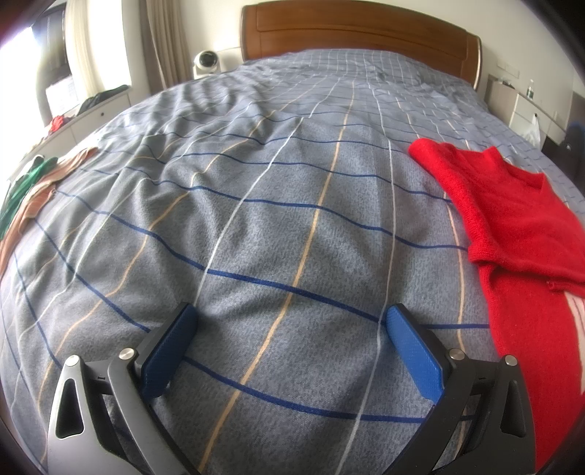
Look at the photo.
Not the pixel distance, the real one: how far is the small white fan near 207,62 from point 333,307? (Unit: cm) roughly 209.6 cm
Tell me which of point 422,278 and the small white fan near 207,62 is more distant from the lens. The small white fan near 207,62 is farther.
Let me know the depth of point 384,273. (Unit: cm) About 9.8 cm.
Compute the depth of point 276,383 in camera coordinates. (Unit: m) The camera is 0.066 m from point 276,383.
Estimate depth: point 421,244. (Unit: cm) Depth: 11.2 cm.
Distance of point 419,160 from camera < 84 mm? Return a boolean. False
